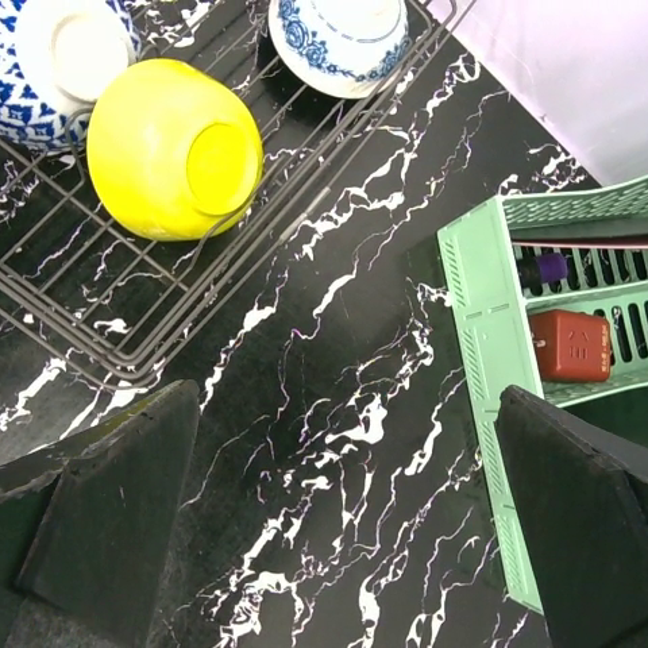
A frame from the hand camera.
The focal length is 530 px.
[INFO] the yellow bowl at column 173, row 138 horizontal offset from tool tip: left by 9 centimetres
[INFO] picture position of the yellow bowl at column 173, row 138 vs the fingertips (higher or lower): higher
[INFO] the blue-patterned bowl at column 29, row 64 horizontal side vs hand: left
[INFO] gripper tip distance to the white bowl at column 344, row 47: 34 centimetres
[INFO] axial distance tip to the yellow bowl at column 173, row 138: 19 centimetres
